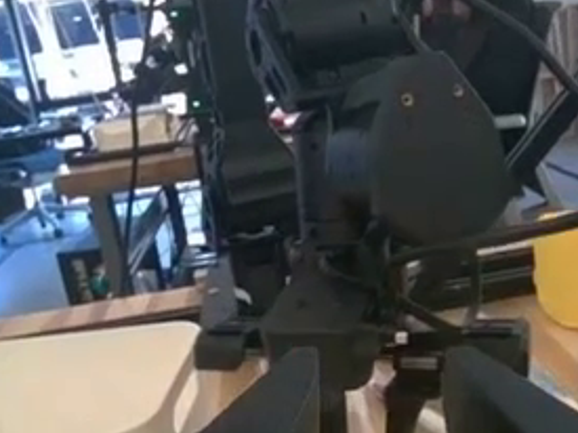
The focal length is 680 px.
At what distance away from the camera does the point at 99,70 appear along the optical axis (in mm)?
4367

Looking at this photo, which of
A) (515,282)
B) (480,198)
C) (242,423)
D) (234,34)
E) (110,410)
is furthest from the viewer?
(515,282)

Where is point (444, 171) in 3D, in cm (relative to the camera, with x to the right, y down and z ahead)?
(6.4, -1.8, 27.8)

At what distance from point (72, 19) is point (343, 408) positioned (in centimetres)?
438.5

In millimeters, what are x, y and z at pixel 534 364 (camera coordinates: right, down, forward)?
(176, 106, 473)

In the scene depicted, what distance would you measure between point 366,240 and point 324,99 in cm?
6.9

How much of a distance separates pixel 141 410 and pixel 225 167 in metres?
0.20

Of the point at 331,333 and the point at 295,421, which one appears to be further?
the point at 331,333

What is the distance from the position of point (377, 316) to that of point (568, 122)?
1.154 ft

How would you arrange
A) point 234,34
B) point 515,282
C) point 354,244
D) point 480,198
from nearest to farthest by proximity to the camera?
point 480,198
point 354,244
point 234,34
point 515,282

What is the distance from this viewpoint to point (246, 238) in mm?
582

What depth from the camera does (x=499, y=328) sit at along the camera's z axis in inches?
13.60

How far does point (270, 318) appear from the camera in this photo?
1.048ft

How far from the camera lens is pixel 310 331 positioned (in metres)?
0.30

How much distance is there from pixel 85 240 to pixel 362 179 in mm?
2456

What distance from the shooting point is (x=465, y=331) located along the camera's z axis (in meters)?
0.35

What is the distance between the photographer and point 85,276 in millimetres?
2432

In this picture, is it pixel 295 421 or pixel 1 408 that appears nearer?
pixel 295 421

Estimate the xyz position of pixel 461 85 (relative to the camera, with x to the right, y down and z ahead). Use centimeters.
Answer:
(7.2, -5.4, 28.2)

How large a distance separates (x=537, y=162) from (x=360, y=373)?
1.185ft

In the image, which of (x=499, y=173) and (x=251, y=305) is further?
(x=251, y=305)

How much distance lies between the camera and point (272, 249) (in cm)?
59.1

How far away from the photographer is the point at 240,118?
0.56 metres
